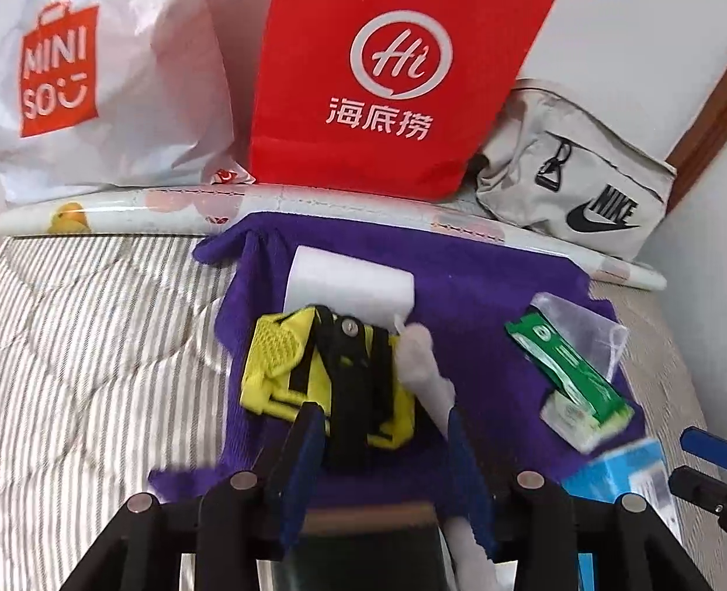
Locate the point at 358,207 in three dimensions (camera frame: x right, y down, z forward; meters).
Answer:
(-0.005, -0.074, 0.297)

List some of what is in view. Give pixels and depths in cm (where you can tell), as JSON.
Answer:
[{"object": "striped bed", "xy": [71, 359]}, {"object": "purple towel", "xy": [474, 289], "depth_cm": 32.4}]

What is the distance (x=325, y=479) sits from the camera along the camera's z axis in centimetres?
17.3

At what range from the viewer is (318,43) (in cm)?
23.5

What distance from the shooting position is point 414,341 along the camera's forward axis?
0.187 m

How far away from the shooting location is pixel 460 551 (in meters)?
0.162

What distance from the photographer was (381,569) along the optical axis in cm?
12.1

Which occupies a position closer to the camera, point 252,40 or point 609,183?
point 252,40

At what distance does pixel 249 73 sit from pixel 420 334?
276 millimetres

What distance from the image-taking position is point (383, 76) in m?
0.265

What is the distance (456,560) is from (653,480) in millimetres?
175

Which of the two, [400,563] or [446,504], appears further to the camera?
[446,504]

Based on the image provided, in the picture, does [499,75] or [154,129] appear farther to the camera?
[499,75]

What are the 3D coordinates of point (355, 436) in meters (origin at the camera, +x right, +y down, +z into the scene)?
(-0.005, 0.076, 0.184)

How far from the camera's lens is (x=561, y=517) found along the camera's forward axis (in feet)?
0.186

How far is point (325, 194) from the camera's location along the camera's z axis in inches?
11.76

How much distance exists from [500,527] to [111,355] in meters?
0.249

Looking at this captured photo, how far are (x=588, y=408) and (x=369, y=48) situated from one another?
1.094 feet
